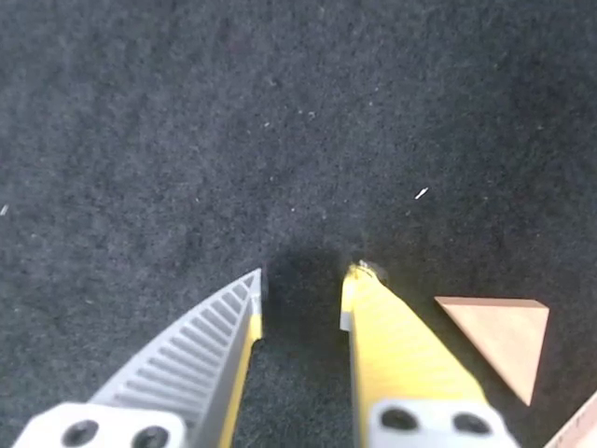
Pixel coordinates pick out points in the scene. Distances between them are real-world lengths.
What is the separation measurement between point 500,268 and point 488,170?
0.031m

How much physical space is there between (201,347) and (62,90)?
3.11 inches

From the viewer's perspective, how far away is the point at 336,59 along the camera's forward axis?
0.118 metres

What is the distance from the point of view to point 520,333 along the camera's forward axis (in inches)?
5.10

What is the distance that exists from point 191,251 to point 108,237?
0.024 m

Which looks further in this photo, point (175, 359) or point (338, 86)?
point (338, 86)

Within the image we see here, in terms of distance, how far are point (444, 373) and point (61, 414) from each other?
6.9cm

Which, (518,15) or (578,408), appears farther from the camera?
(578,408)

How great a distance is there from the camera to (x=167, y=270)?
12.7 centimetres

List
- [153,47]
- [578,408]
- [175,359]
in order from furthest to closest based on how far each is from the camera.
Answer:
[578,408]
[153,47]
[175,359]

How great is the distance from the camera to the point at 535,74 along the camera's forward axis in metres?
0.121

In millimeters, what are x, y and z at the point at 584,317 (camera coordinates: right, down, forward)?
(96, 32, 138)

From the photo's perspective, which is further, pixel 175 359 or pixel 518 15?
pixel 518 15

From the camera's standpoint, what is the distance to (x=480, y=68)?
12.0 cm

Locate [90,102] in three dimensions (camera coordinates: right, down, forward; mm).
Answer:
(-54, -32, 116)

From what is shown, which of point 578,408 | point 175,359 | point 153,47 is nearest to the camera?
point 175,359

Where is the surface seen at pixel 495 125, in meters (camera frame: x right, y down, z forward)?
(0.060, -0.027, 0.124)

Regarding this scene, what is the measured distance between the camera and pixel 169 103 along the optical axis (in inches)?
4.63

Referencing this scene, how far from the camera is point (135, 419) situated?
7.3 cm

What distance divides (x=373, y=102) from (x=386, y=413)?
8.2 cm

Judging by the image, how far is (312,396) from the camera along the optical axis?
0.138 m

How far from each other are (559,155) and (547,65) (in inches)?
1.03

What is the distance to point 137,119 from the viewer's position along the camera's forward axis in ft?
0.387
